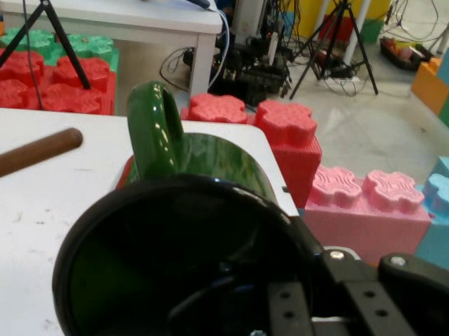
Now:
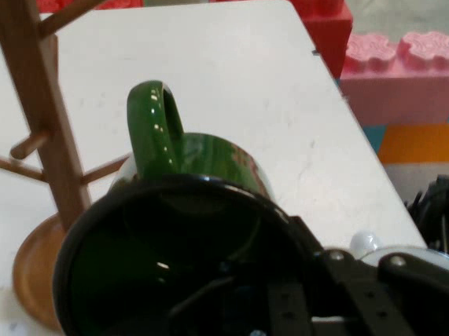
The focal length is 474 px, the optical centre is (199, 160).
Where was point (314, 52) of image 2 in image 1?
[284, 189]
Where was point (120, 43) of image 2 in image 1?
[79, 151]
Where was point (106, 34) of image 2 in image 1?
hidden
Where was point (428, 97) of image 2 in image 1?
[391, 238]
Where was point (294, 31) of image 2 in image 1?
[265, 162]
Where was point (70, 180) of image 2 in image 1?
out of view
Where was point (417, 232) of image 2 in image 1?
out of view
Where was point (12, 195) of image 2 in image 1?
out of view
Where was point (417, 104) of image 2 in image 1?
[380, 244]
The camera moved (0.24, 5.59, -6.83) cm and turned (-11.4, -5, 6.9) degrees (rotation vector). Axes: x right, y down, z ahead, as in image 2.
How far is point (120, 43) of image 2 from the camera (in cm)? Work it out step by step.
Same point in image 1: (79, 151)
Lens distortion: small
Without the rotation = (79, 151) rotated by (11.4, 5, -6.9) degrees = (114, 68)
Disparity in y = 68 - 43 = 25 px
Pixels from centre = 68 - 160 = -92 px
Depth = (focal length · move down - pixels from centre · move ahead) / disparity = (474 · 5.59 - (-92) · (-6.83)) / 25 = (2649.66 - 628.36) / 25 = 2021.3 / 25 = 80.9 cm
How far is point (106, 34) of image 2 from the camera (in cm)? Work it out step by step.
Same point in image 1: hidden, so can't triangulate
Depth ≈ 82.0 cm
